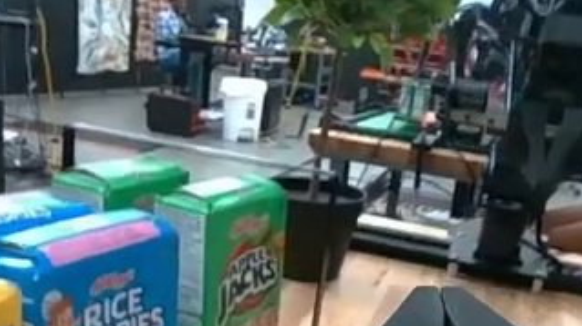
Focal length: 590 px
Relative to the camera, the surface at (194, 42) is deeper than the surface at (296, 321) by 4755 millimetres.
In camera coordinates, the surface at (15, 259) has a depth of 237 millimetres.
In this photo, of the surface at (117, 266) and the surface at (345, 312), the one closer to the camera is the surface at (117, 266).
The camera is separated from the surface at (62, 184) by 355 millimetres.
